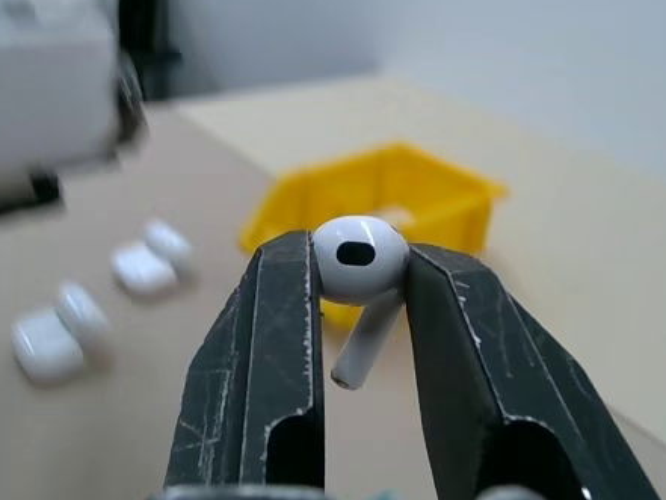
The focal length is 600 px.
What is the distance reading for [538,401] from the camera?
6.2cm

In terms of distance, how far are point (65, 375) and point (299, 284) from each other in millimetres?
328

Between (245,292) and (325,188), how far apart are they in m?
0.399

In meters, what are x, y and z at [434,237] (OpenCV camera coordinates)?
(0.068, -0.008, 0.406)

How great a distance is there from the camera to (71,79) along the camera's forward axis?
11.3 cm

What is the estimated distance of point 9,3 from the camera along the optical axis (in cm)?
10.6

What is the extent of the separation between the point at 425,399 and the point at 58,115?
0.288 feet

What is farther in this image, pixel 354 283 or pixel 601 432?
pixel 354 283

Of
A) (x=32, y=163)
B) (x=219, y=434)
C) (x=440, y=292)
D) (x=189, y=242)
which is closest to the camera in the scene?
(x=219, y=434)

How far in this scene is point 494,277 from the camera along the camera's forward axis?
0.078m

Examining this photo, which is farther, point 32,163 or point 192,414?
point 32,163

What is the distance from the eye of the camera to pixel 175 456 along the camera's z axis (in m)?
0.056

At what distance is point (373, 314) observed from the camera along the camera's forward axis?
4.18 inches

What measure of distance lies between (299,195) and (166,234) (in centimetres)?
10.4

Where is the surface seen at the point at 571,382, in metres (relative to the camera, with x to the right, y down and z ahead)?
(0.025, 0.014, 0.064)

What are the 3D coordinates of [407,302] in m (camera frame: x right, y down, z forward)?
(0.012, 0.008, 0.097)

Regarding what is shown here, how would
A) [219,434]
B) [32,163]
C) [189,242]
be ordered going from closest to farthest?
[219,434] < [32,163] < [189,242]

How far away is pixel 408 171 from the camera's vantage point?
0.523 meters

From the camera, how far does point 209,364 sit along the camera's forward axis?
6.4cm

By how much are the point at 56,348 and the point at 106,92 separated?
277 mm

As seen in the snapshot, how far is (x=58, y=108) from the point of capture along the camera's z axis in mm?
114

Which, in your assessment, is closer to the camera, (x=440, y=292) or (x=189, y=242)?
(x=440, y=292)
